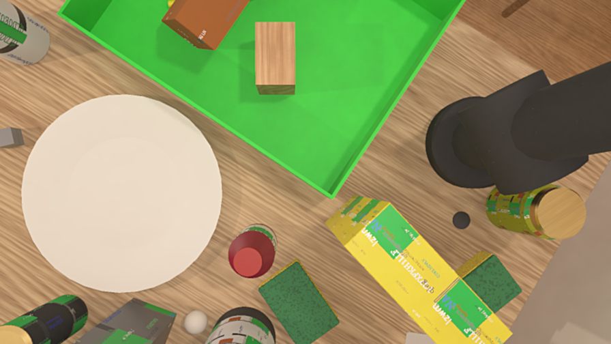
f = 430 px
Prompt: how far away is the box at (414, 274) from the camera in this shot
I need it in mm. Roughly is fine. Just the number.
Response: 386

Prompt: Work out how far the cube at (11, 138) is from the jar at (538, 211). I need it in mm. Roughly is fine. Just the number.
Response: 656

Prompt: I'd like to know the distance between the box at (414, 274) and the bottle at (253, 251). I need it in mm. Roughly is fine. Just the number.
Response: 168

